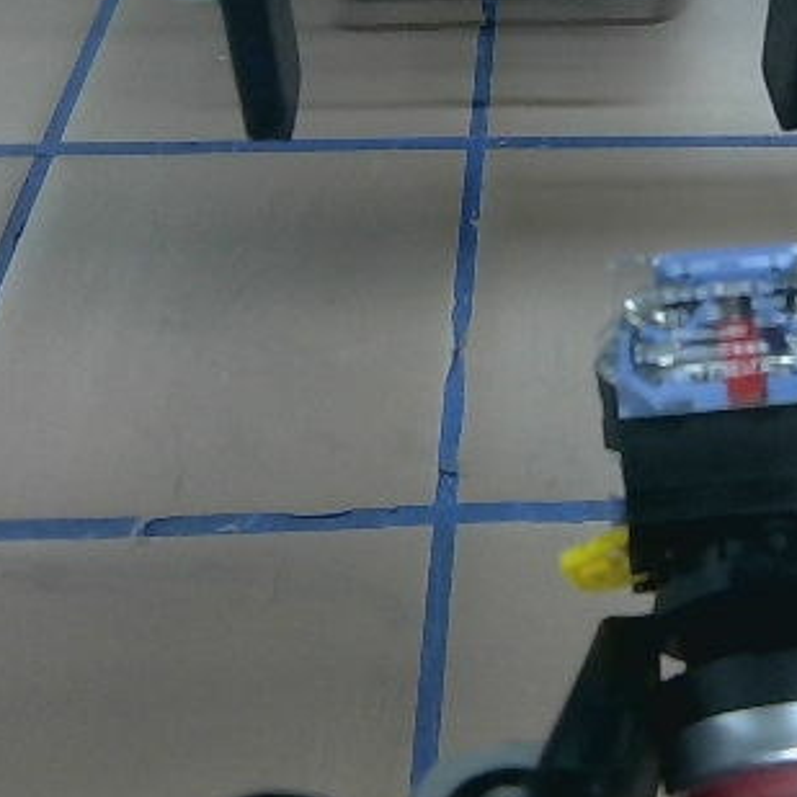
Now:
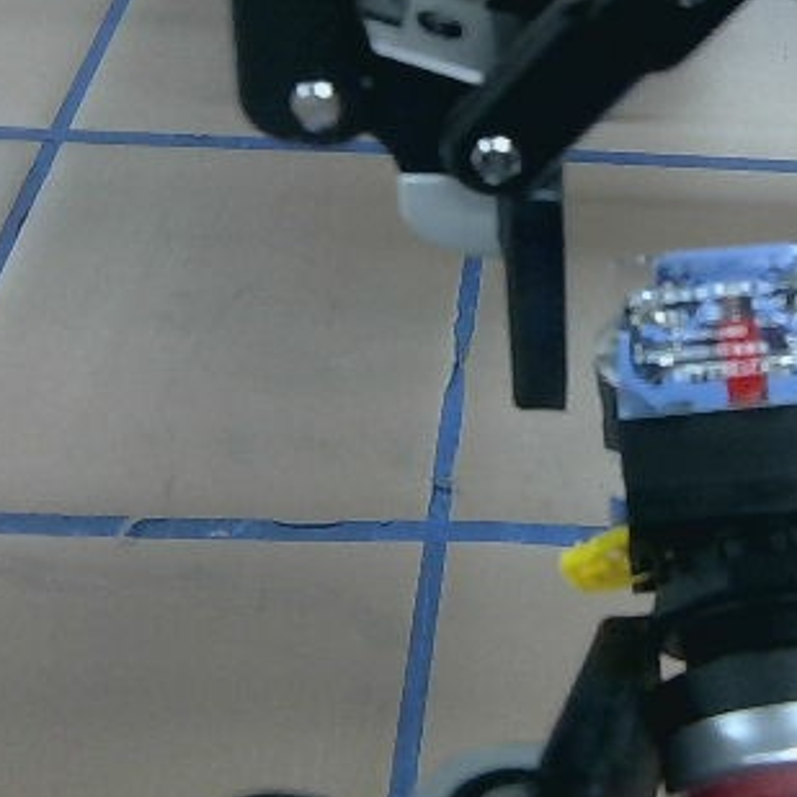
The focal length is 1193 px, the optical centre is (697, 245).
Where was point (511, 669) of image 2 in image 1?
[526, 644]
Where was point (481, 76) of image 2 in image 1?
moved
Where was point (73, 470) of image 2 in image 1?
[83, 475]
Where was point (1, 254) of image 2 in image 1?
out of view
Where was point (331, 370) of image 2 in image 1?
[332, 363]
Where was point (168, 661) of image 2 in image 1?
[187, 654]
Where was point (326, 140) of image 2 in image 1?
moved
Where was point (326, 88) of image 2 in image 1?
moved
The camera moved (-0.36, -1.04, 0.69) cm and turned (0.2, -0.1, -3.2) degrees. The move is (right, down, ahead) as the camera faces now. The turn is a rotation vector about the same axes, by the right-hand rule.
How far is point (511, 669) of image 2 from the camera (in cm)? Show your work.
In image 1: (526, 644)
Lens distortion: small
Corrected for the turn = (526, 644) rotated by (-0.2, 0.1, 3.2) degrees = (506, 638)
Parallax in y = 638 - 669 = -31 px
Pixels from centre = 638 - 245 = 393 px
Depth = (focal length * move down - pixels from centre * move ahead) / parallax = (1193 * (-1.04) - 393 * 0.69) / (-31) = (-1240.72 - 271.17) / (-31) = -1511.89 / (-31) = 48.8 cm
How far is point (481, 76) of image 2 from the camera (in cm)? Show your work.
In image 1: it moved, so can't triangulate
Depth by eye ~ 13.0 cm
